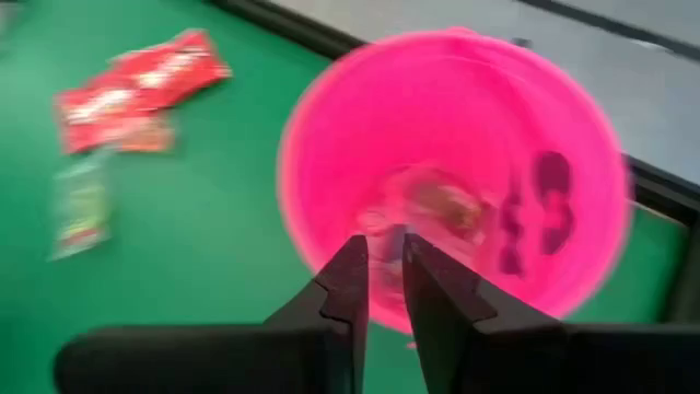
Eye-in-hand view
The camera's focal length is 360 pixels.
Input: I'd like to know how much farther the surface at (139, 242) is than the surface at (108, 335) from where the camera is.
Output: Looks like 24 centimetres.
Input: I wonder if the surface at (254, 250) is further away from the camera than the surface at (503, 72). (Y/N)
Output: Y
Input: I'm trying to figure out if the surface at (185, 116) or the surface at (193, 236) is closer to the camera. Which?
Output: the surface at (193, 236)
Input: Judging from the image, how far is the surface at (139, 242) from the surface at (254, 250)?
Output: Looks like 9 centimetres.
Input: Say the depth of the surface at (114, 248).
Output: Approximately 27 centimetres.
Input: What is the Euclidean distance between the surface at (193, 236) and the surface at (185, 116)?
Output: Estimated: 11 centimetres.
